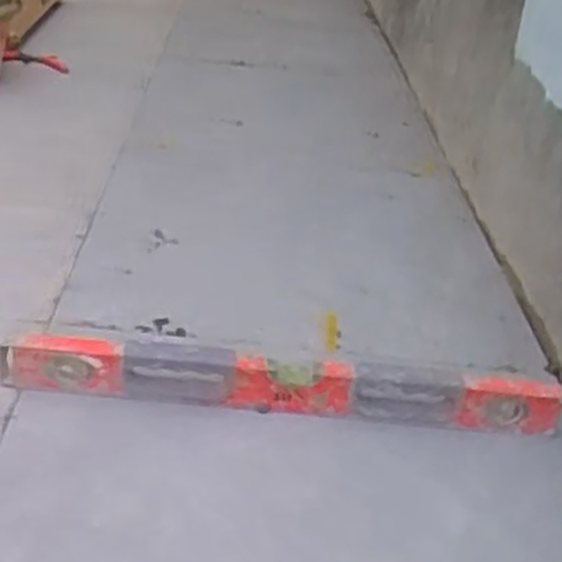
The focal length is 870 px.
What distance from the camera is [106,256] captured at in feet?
3.751

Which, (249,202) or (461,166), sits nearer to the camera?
(249,202)

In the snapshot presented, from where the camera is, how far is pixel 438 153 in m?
1.713

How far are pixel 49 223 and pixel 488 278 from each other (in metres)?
0.628

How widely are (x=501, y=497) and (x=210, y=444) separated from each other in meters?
0.284

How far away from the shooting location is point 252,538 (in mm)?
748

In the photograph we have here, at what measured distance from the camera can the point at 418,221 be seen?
1405mm

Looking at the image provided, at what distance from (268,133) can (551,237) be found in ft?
2.397

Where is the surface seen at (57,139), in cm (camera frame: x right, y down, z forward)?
(-39.3, -24.8, 150.7)

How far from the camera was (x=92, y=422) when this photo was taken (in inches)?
33.95

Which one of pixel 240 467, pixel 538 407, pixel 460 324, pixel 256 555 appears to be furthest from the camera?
pixel 460 324

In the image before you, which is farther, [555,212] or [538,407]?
[555,212]

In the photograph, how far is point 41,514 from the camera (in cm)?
73.8

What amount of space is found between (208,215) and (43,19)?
116.3cm

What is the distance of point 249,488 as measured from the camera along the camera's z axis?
2.644 feet

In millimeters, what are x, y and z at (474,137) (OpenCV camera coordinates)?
(351, -262, 1580)

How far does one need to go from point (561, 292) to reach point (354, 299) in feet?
0.841

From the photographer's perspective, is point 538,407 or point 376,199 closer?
point 538,407

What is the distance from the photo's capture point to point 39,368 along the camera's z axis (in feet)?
2.879

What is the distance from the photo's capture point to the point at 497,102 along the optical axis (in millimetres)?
1443

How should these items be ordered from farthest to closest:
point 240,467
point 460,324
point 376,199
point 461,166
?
point 461,166 > point 376,199 > point 460,324 > point 240,467

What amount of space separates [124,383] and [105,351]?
0.139ft

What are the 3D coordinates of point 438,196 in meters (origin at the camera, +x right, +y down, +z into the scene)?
(0.275, -0.149, 1.519)
